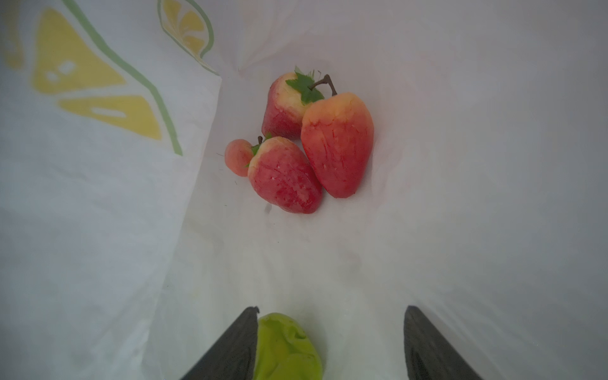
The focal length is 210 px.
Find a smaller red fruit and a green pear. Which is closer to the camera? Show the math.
Smaller red fruit: at (238, 157), depth ≈ 23.2 cm
Green pear: at (286, 348), depth ≈ 14.0 cm
Depths: 14.0 < 23.2
Answer: green pear
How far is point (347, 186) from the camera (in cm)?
16.4
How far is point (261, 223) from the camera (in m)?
0.226
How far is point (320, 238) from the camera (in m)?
0.181
